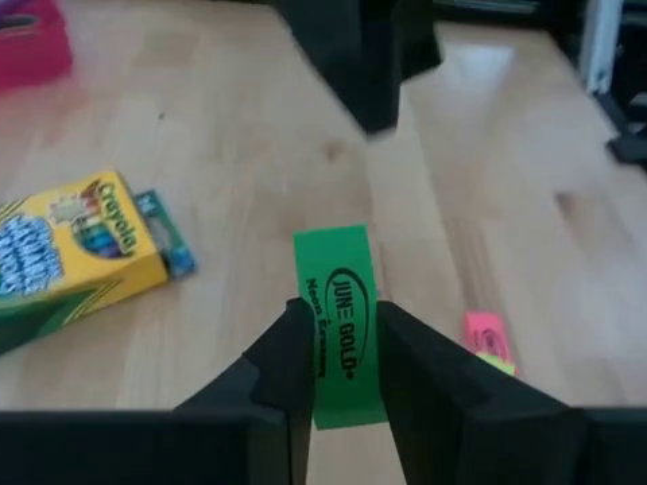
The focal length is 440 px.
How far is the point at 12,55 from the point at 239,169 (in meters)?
0.187

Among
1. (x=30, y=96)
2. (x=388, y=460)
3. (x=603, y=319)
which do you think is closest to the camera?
(x=388, y=460)

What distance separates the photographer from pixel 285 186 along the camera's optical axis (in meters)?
0.300

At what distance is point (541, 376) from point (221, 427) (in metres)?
0.246

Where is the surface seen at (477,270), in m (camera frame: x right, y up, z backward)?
(0.097, -0.017, -0.277)

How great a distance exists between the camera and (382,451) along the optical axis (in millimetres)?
204

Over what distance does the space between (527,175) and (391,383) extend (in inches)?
11.80

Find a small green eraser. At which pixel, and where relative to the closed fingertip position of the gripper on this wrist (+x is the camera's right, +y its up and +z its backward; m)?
(340, 324), offset (-0.002, 0.001, 0.007)

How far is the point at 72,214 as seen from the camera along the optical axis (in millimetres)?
228

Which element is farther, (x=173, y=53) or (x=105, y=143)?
(x=173, y=53)

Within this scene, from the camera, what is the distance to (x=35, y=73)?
12.68 inches

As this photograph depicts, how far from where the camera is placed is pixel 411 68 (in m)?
0.235

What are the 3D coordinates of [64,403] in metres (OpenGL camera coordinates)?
(-0.121, -0.075, -0.196)

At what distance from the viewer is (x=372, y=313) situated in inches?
4.07

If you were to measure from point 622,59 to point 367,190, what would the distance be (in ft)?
1.383

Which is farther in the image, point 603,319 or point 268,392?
point 603,319

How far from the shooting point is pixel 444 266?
27.6 cm

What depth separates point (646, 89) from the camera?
54.7 centimetres
